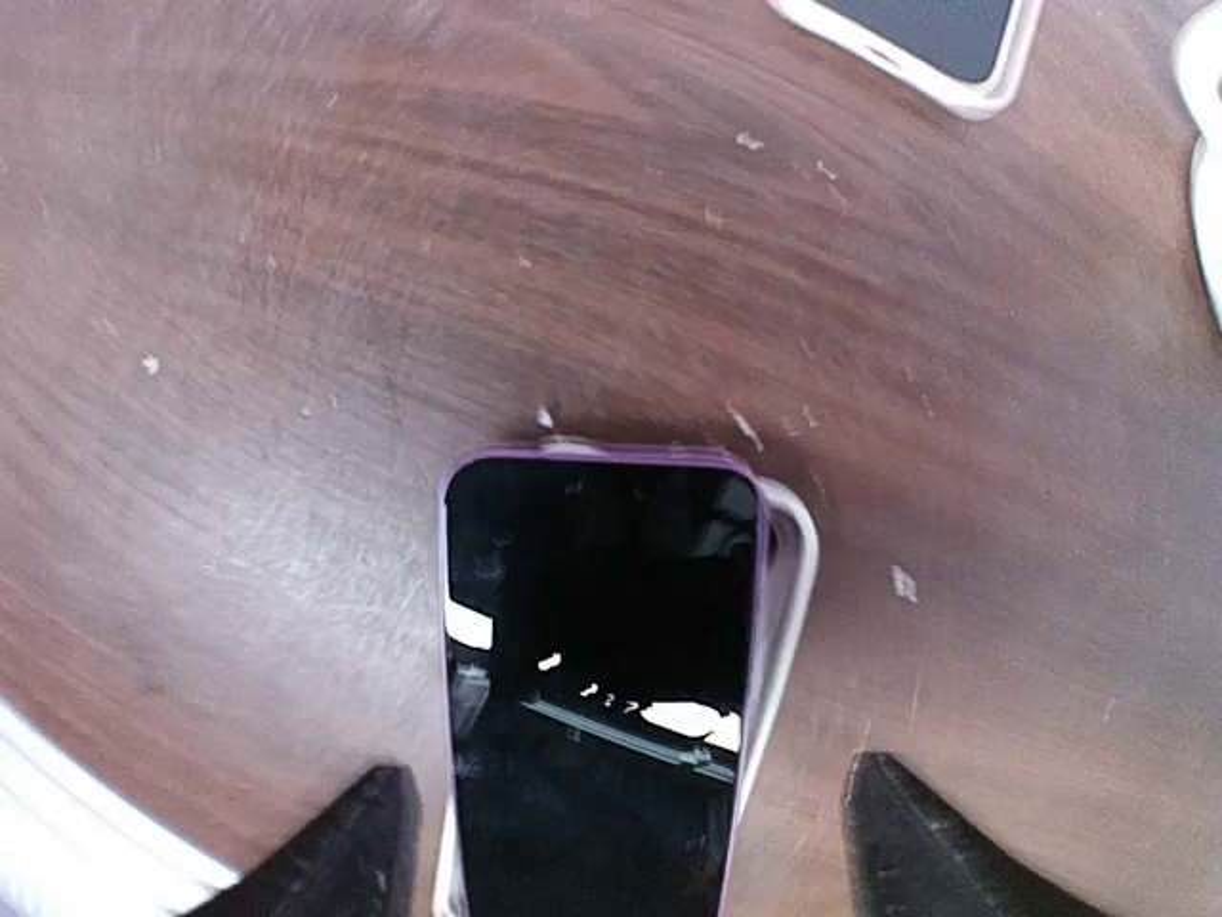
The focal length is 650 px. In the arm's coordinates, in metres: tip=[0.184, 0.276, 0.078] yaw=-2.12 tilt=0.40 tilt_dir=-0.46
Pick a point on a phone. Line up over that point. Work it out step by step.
Phone: pixel (604, 577)
Where the gripper would land: (638, 693)
Error right in the picture ≈ -0.006 m
Error up in the picture ≈ 0.028 m
Picture right, in the arm's axes = (cos(yaw), sin(yaw)) = (cos(-2.12), sin(-2.12)) = (-0.522, -0.853)
Picture up, in the arm's axes = (-sin(yaw), cos(yaw)) = (0.853, -0.522)
Move = error right × picture right + error up × picture up = -0.006 × (-0.522, -0.853) + 0.028 × (0.853, -0.522) = (0.027, -0.009) m
New position = tip + move = (0.184, 0.276) + (0.027, -0.009) = (0.211, 0.267) m
Distance to move = √(0.027² + (-0.009)²) = 0.028 m
Lined up to begin with (within 0.02 m)? 0.028 ≥ 0.02, so no
